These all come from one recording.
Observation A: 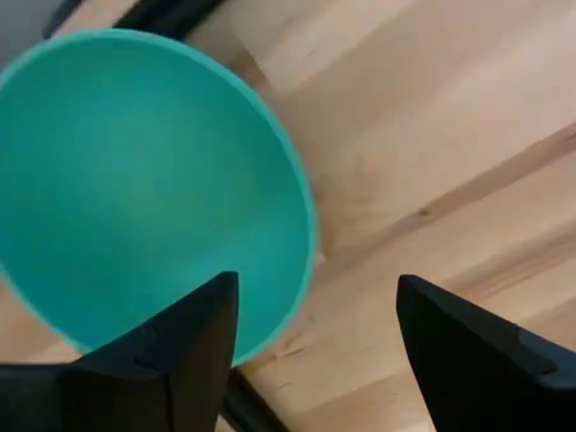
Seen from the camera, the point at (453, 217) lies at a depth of 22 centimeters.
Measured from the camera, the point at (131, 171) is 23 centimeters away.
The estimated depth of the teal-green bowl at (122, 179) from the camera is 23 centimeters.
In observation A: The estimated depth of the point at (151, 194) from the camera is 23 centimeters.
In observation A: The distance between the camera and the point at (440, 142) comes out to 21 centimeters.
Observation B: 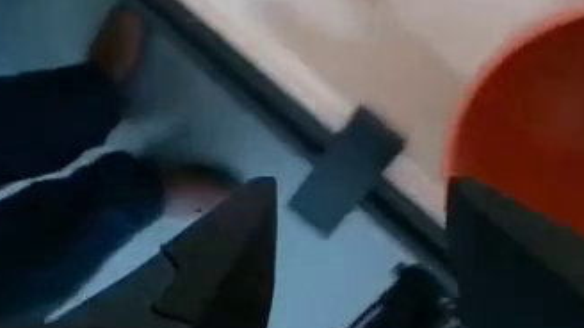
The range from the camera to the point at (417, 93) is 23 centimeters.
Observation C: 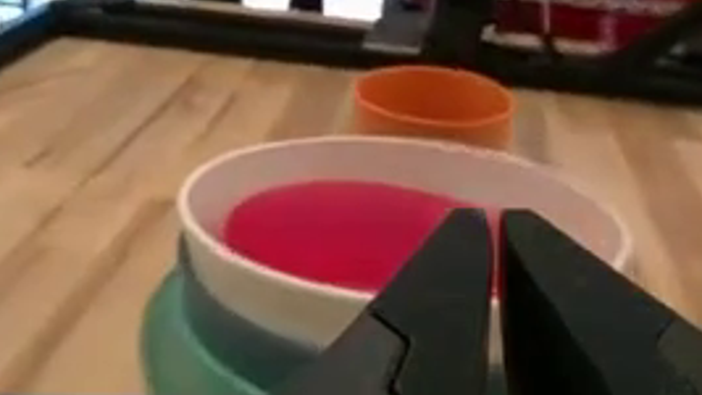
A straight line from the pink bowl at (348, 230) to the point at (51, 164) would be 30 centimeters long.
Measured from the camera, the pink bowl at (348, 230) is 33 centimeters away.
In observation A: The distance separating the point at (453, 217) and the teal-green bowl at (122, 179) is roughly 18 centimeters.
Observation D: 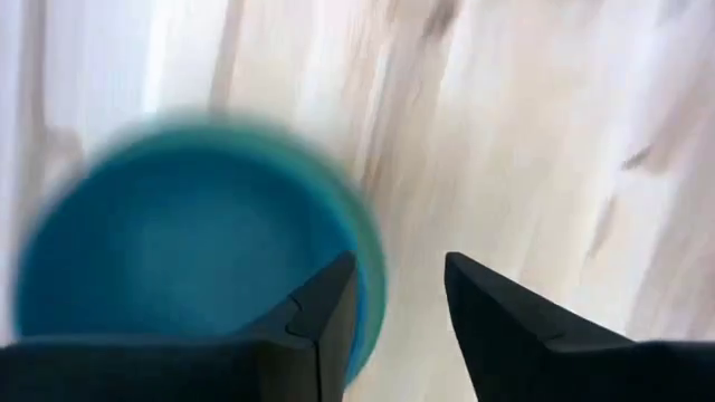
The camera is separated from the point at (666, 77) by 27 centimeters.
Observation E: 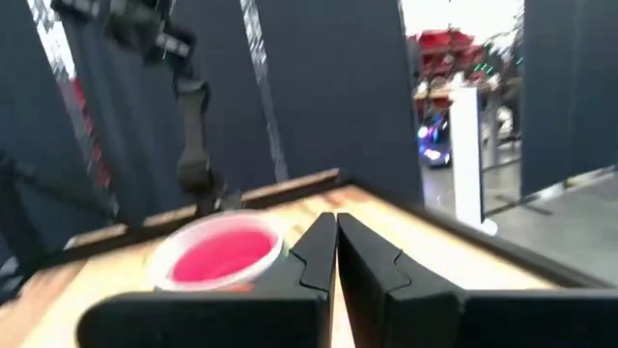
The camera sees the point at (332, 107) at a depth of 166 centimeters.
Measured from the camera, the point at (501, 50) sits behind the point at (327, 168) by 131 centimeters.
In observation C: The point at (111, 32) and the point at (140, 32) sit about 3 centimeters from each other.
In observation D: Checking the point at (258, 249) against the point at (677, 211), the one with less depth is the point at (258, 249).
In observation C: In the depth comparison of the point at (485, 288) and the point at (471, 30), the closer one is the point at (485, 288).
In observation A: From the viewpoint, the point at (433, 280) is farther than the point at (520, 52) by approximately 4 centimeters.
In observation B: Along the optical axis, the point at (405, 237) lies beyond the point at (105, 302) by 19 centimeters.
